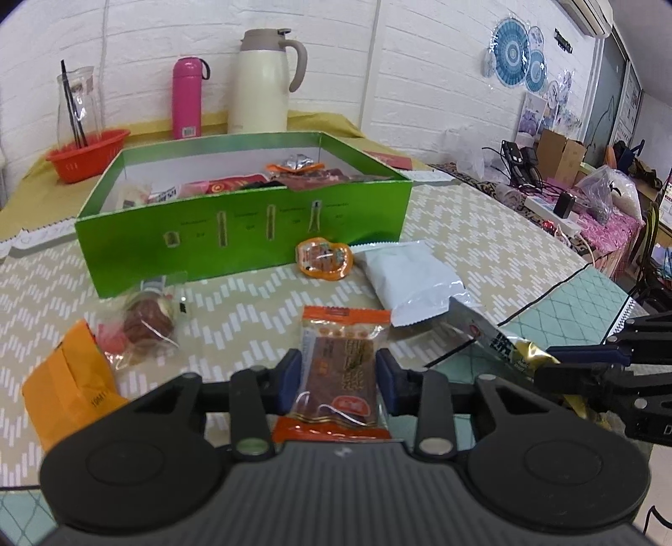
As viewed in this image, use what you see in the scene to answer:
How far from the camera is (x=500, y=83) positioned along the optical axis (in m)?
0.963

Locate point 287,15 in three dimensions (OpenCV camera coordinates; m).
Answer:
(-0.139, -0.618, 0.528)

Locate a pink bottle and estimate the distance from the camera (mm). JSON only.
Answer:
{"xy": [186, 98], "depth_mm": 487}

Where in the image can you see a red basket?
[85,155]

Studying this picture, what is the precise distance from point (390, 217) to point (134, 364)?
240 millimetres

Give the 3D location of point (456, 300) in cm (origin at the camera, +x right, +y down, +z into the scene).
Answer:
(7.3, 1.4, 19.9)

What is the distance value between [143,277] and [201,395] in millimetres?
158

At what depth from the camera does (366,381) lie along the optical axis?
0.480ft

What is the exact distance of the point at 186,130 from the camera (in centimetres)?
52.4

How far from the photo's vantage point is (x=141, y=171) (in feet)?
1.035

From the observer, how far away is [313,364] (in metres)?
0.154

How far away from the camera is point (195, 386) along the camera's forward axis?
87 millimetres

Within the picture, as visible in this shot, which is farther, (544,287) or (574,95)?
(574,95)

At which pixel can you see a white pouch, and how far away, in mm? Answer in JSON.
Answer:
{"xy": [409, 282], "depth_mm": 221}

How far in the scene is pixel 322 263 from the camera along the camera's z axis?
0.249 m

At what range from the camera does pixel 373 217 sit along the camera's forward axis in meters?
0.275

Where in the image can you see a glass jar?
(78, 105)

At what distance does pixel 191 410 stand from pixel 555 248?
472 mm

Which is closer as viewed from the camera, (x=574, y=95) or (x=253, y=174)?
(x=253, y=174)

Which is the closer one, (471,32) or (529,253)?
(529,253)

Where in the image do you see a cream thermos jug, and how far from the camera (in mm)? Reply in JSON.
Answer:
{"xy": [264, 83], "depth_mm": 520}

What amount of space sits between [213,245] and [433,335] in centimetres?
17.2

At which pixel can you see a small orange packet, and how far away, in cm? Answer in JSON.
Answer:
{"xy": [324, 258], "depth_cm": 25.0}
